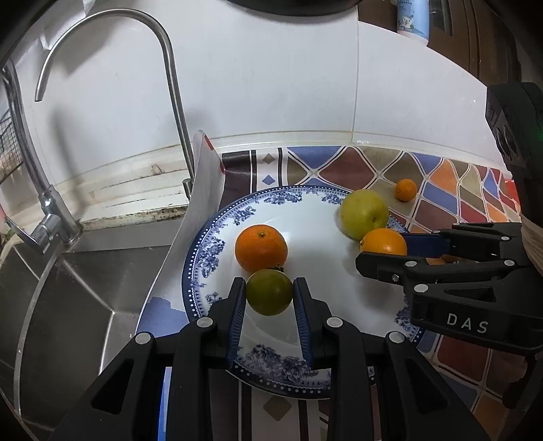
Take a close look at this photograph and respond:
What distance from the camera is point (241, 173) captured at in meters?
0.281

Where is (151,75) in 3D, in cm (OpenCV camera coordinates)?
(-15.9, -21.0, 19.0)

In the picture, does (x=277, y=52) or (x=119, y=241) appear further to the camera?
(x=119, y=241)

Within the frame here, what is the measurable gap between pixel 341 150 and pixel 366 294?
203mm

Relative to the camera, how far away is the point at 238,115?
0.253 meters

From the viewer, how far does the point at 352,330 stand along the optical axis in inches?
2.70

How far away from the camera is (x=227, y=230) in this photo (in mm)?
203

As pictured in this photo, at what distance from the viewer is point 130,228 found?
0.838ft

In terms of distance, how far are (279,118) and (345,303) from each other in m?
0.245

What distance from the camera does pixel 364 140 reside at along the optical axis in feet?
0.939

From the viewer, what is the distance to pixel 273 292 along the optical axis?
0.109 metres

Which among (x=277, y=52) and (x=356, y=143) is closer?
(x=277, y=52)

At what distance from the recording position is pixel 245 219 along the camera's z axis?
215mm

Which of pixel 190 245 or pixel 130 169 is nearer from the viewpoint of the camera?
pixel 190 245

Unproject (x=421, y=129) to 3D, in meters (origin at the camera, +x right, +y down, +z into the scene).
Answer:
(0.272, -0.181, 0.267)

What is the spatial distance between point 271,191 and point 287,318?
0.494 feet

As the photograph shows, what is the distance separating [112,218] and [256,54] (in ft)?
1.036

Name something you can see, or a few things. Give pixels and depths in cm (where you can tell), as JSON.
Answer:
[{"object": "small green fruit", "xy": [269, 296], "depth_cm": 10.9}, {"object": "blue-and-white plate", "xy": [210, 237], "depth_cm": 19.2}, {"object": "tall faucet", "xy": [170, 78], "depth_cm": 13.5}, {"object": "small orange", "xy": [406, 190], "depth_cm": 23.0}, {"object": "steel sink", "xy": [78, 288]}, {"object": "white cutting board", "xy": [200, 190], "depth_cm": 19.4}]
